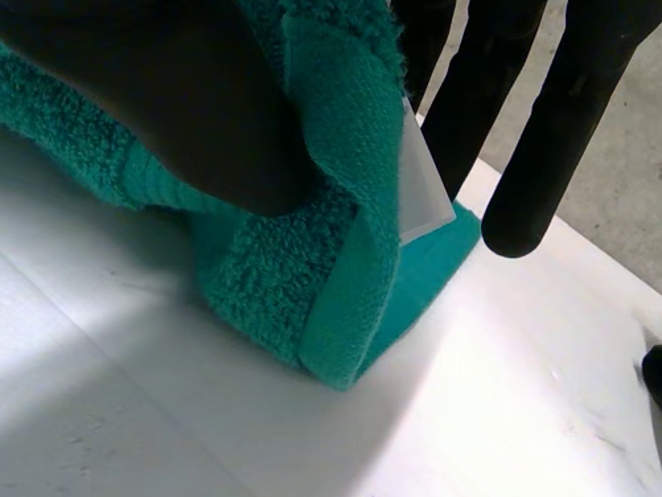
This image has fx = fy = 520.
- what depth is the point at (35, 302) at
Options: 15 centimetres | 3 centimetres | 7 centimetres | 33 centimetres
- 15 centimetres
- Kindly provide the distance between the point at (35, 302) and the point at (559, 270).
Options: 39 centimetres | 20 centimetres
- 39 centimetres
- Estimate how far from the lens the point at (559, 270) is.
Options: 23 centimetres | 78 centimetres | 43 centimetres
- 43 centimetres
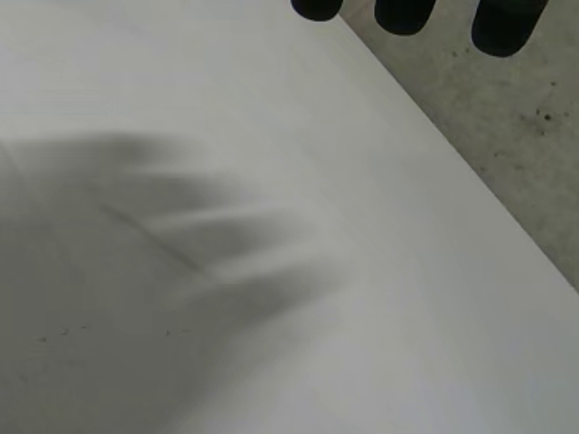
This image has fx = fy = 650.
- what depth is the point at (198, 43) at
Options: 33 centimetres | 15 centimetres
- 33 centimetres
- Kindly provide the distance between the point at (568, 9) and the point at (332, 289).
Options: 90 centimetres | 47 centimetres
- 47 centimetres
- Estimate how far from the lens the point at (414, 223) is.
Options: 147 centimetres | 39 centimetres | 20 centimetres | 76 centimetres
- 39 centimetres
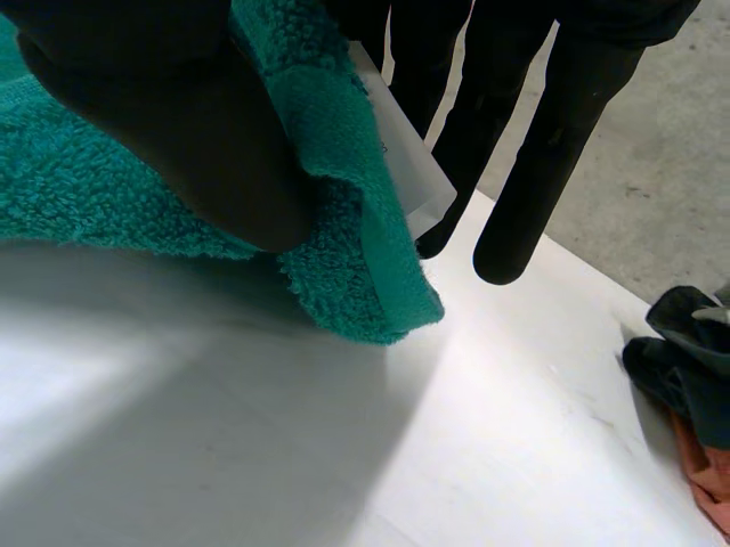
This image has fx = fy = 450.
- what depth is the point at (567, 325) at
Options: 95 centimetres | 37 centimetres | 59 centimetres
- 37 centimetres
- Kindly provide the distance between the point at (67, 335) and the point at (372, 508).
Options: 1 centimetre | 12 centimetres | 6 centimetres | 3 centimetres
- 12 centimetres
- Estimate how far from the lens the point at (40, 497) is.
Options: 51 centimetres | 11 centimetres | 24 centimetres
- 11 centimetres
